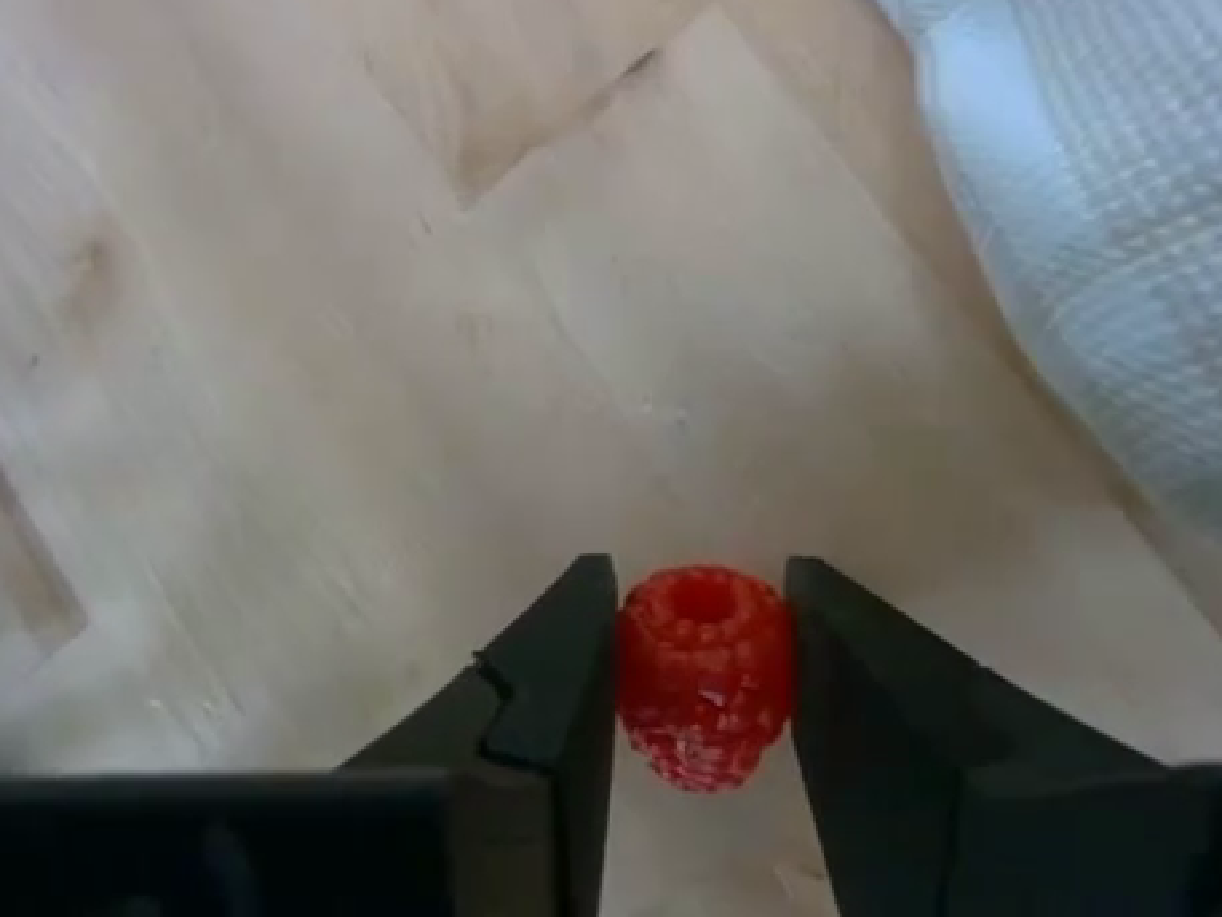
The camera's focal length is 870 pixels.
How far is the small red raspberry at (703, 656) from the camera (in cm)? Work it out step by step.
Physical size ≈ 2.5 cm
Edge pixels: (703, 565), (703, 792)
Apparent size = 792 − 565 = 227 px
Distance from the camera = focal length × physical size ÷ apparent size = 870 × 2.5 ÷ 227 = 9.6 cm
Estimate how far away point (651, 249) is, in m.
0.117
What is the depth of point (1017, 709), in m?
0.067
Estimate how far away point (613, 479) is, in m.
0.118
